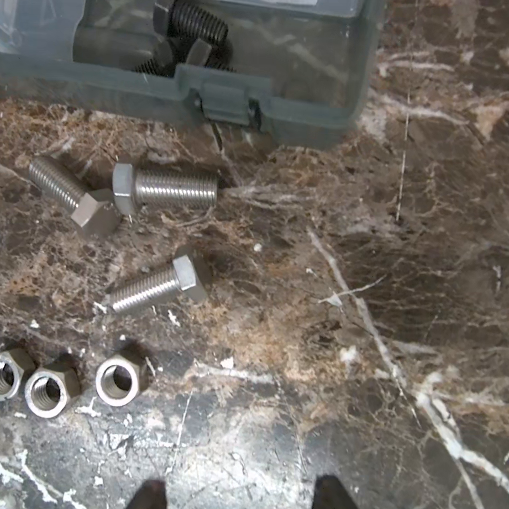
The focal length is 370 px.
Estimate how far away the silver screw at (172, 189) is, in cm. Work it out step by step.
True size ≈ 4.9 cm
Edges: (113, 189), (217, 189)
Size in pixels = 217 − 113 = 104 px
Depth = focal length × true size / size in pixels = 370 × 4.9 / 104 = 17.4 cm
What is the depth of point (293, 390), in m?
0.192
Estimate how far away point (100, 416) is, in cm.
20.4
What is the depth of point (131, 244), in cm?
20.1
